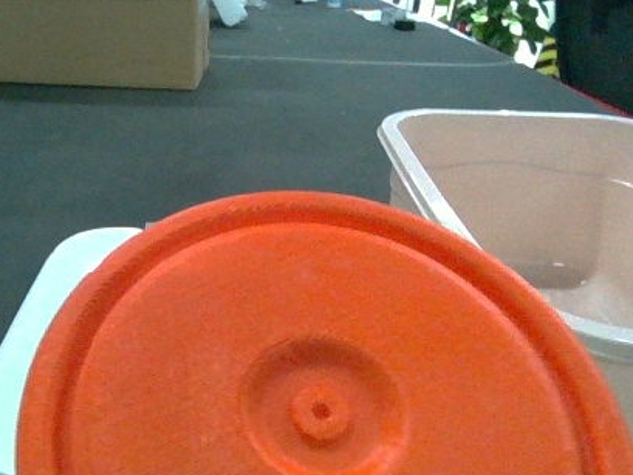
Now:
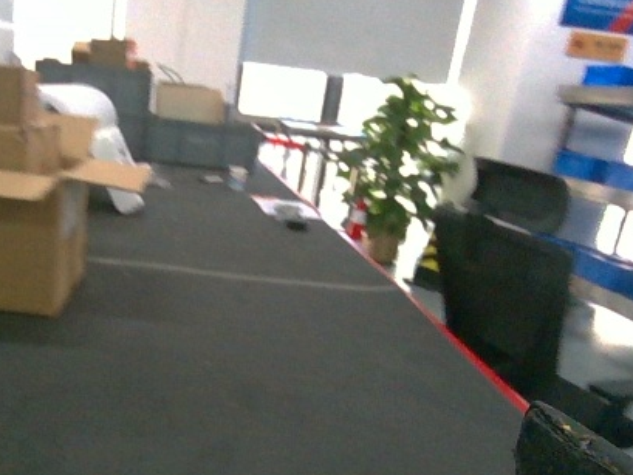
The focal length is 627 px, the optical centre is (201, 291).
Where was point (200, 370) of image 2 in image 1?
[338, 117]
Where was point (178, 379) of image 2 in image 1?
[320, 123]
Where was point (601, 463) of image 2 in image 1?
on the gripper
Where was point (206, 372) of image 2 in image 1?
[344, 118]
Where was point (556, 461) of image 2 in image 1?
on the gripper
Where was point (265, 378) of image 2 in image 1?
hidden
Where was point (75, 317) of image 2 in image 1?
[213, 91]
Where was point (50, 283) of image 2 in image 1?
[190, 57]
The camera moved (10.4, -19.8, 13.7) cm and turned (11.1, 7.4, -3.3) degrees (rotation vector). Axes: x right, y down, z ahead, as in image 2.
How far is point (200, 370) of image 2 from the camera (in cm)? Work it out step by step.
Match in image 1: (338, 117)
Lens distortion: small
Without the rotation = (338, 117) rotated by (-11.1, -7.4, 3.3) degrees = (258, 250)
Disparity in y = 250 − 370 = -120 px
Pixels from centre = 250 − 291 = -41 px
Depth = (focal length × move down − pixels from centre × move ahead) / disparity = (627 × (-19.8) − (-41) × 13.7) / (-120) = (-12414.6 − (-561.7)) / (-120) = -11852.9 / (-120) = 98.8 cm
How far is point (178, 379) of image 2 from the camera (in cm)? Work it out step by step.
Match in image 1: (320, 123)
Lens distortion: small
Without the rotation = (320, 123) rotated by (-11.1, -7.4, 3.3) degrees = (241, 254)
Disparity in y = 254 − 379 = -125 px
Pixels from centre = 254 − 291 = -37 px
Depth = (focal length × move down − pixels from centre × move ahead) / disparity = (627 × (-19.8) − (-37) × 13.7) / (-125) = (-12414.6 − (-506.9)) / (-125) = -11907.7 / (-125) = 95.3 cm
